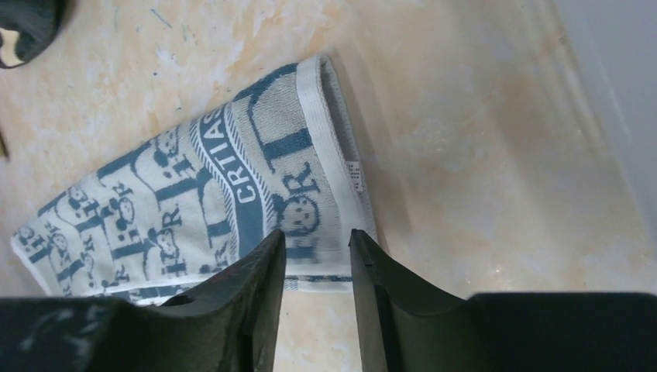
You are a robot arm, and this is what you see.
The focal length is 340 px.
- gripper advance to level with the cloth at pixel <240, 174> (inches): 2
- the cloth at pixel <240, 174> lateral position vs fingertips (inches; use signs: + is right): -2
